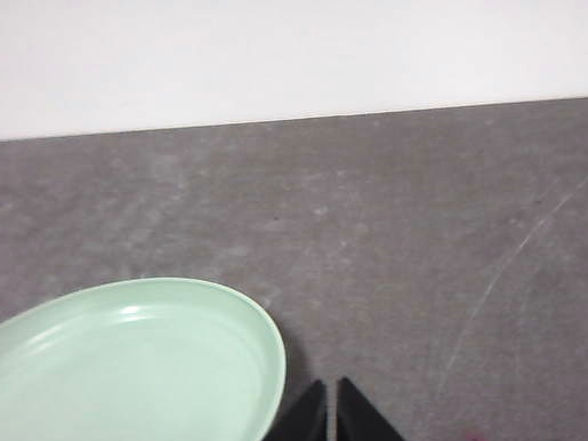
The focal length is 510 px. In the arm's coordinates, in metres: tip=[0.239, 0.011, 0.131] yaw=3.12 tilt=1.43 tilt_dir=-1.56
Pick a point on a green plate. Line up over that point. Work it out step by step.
Green plate: at (104, 400)
Going straight down, the gripper lands: below the picture
Error right in the picture: about -0.145 m
Error up in the picture: about 0.125 m
Picture right, in the arm's axes = (cos(yaw), sin(yaw)) = (cos(3.12), sin(3.12)) = (-1.000, 0.022)
Picture up, in the arm's axes = (-sin(yaw), cos(yaw)) = (-0.022, -1.000)
Move = error right * picture right + error up * picture up = -0.145 * (-1.000, 0.022) + 0.125 * (-0.022, -1.000) = (0.142, -0.128) m
Goal = tip + move = (0.239, 0.011) + (0.142, -0.128) = (0.381, -0.117) m
Length of the move = sqrt(0.142^2 + (-0.128)^2) = 0.191 m
Lined up already (within 0.02 m)? 0.191 >= 0.02, so no
